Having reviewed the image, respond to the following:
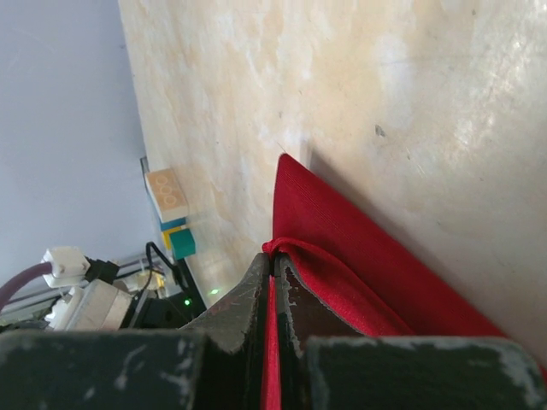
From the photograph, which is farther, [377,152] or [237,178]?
[237,178]

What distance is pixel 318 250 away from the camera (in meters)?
0.142

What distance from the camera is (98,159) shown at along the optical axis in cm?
65.4

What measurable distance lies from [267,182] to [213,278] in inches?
9.56

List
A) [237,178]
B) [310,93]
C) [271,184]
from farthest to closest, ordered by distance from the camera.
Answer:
[237,178], [271,184], [310,93]

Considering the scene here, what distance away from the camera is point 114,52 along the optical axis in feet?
1.799

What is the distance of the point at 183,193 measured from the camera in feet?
1.390

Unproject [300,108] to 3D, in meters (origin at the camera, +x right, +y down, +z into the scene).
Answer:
(0.011, -0.039, 0.149)

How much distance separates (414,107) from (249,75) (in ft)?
0.347

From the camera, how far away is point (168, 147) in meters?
0.428

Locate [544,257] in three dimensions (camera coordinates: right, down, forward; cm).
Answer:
(5.8, 1.1, 7.7)

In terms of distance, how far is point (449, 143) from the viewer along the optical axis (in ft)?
0.295

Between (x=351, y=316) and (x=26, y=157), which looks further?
(x=26, y=157)

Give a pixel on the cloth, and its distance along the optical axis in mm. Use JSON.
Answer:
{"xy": [366, 270], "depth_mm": 127}

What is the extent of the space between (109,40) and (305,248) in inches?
20.68

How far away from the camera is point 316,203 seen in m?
0.142

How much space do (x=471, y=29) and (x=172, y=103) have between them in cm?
31.0

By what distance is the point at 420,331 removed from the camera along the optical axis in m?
0.110
